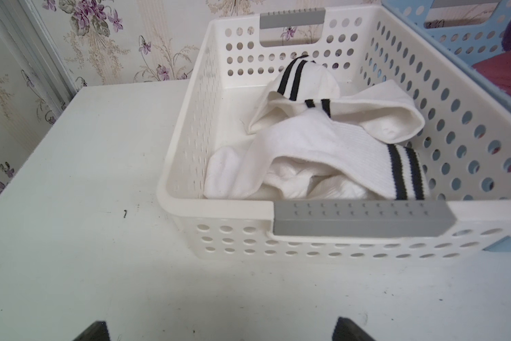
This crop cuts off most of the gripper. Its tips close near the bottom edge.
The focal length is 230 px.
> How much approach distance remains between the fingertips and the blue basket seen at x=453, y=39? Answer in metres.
0.301 metres.
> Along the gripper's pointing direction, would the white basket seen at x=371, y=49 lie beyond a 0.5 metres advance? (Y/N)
N.
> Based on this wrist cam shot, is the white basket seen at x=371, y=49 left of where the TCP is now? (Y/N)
N.
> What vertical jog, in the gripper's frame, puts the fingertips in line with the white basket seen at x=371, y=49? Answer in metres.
Up 0.116 metres.
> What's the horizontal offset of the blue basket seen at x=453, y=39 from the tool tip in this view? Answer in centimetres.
Right 30.7 centimetres.
